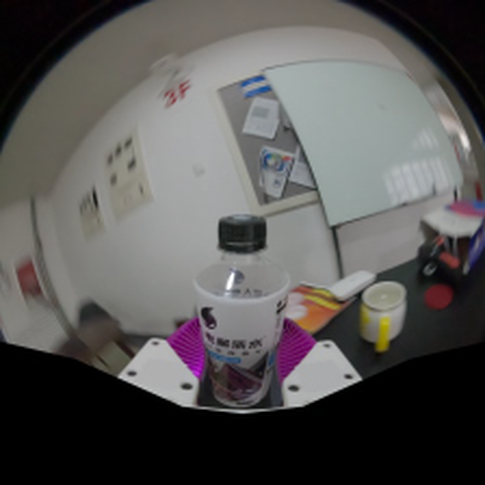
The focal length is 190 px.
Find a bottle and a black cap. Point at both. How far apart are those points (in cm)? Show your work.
Bottle: pixel (241, 315), depth ≈ 9.1 cm
Black cap: pixel (241, 232), depth ≈ 9.7 cm
Difference in the image plane ≈ 4.2 cm
Depth difference = 9.7 - 9.1 = 0.6 cm
Straight-line distance = √(difference in the image plane² + depth difference²) = √(4.2² + 0.6²) = 4.2 cm
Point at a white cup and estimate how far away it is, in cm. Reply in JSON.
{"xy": [384, 302], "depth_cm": 24.3}
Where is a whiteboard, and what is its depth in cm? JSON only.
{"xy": [369, 135], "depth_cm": 60.0}
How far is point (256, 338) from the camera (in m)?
0.10
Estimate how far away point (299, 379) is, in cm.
6.7
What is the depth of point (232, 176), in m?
1.20
